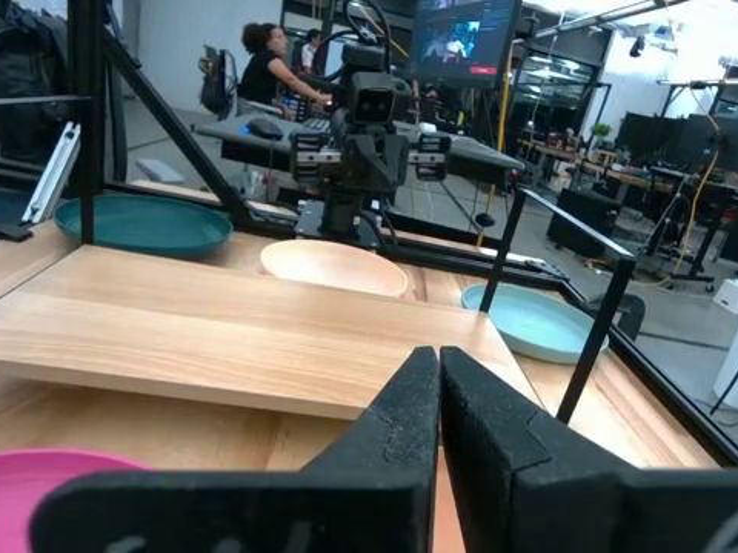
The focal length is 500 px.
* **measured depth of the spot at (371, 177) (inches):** 20.6
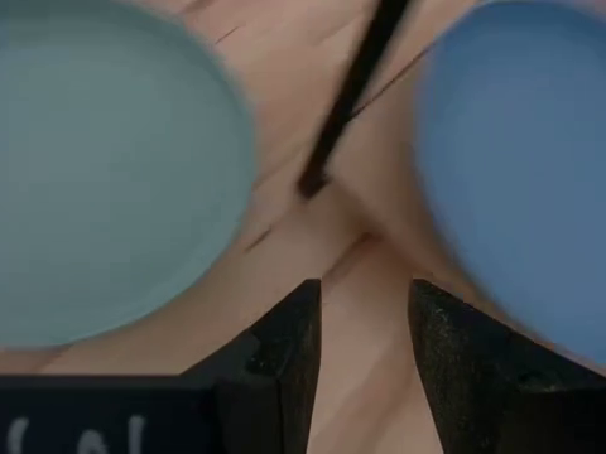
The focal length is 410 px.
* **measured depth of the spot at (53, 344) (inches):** 7.0
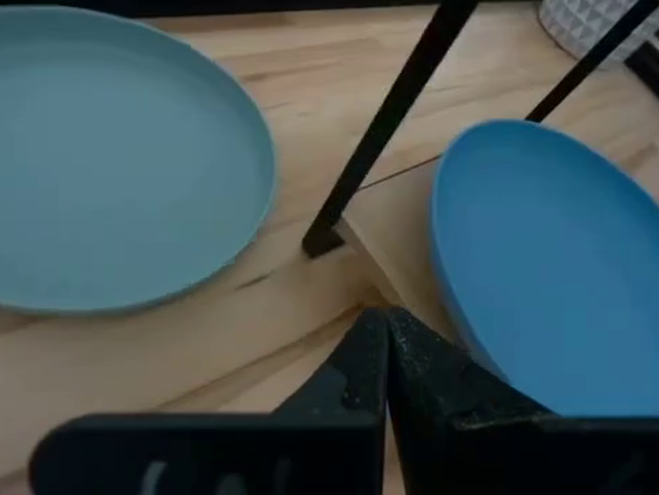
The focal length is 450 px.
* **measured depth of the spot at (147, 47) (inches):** 10.9
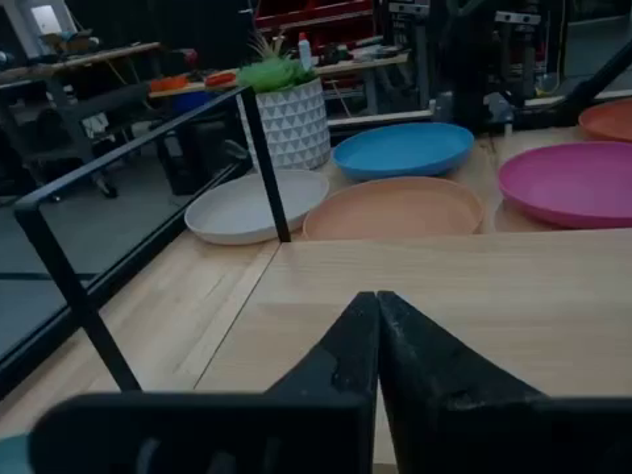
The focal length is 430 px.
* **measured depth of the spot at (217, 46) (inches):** 153.0
